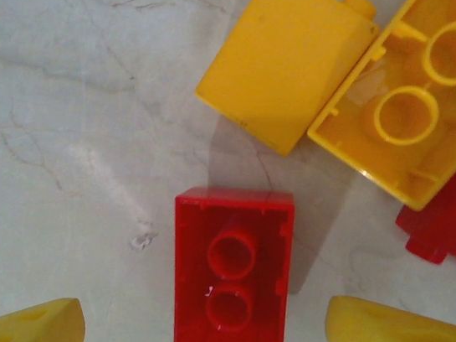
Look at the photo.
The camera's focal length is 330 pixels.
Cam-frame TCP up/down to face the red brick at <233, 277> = up
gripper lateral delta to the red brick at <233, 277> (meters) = right 0.008
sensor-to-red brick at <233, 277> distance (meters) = 0.091
